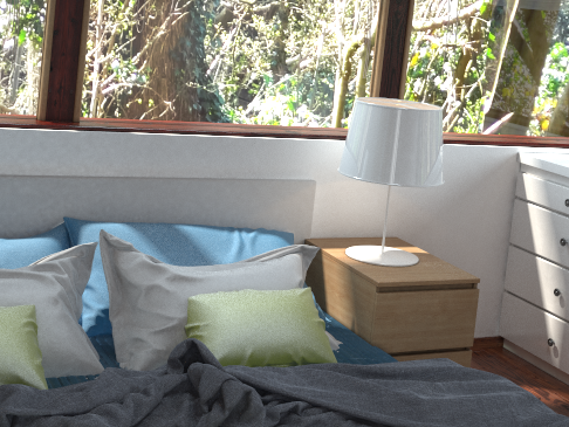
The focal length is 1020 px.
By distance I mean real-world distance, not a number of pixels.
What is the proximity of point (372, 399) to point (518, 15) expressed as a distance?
2350mm

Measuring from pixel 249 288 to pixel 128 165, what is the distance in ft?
2.38

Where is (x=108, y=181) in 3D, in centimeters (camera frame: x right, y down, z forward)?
(-62, -12, 370)

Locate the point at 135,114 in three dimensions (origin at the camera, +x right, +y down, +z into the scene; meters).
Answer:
(-0.56, -0.38, 3.86)

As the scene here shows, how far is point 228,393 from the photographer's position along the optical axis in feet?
8.43

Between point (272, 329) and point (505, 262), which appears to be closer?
point (272, 329)

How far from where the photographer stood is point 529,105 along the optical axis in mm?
4609

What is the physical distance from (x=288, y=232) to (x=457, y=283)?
2.36 ft

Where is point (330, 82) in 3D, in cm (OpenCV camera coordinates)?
(19, -54, 416)

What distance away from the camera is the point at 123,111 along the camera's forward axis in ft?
12.6

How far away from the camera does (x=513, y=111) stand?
458 centimetres

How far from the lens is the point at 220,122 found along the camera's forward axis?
4.01 metres

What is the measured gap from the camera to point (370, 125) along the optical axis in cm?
368

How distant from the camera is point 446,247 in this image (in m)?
4.42

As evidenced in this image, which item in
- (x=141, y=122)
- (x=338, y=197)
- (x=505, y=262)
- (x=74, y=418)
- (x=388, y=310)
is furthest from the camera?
(x=505, y=262)

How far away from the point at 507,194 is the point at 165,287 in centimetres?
185

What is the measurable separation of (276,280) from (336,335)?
0.36 metres

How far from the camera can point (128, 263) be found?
3.32 m

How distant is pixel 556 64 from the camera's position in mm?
4623

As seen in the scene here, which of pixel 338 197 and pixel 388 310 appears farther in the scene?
pixel 338 197

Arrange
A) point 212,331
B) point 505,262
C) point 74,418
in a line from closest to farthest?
point 74,418 < point 212,331 < point 505,262

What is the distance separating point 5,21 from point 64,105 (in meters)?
0.37

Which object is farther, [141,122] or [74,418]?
[141,122]
